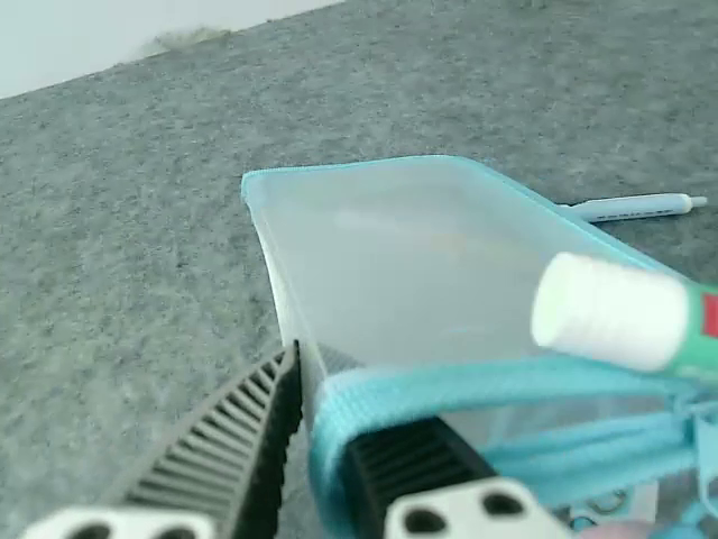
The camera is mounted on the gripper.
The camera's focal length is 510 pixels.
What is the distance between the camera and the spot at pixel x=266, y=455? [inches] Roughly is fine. 4 in.
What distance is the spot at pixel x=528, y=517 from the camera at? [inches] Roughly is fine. 3 in.
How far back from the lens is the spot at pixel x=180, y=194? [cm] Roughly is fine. 30 cm.
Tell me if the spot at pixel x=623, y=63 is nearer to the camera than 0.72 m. Yes.
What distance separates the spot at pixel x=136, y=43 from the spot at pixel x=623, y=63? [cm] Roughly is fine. 35 cm.
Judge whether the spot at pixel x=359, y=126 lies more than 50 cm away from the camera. No.
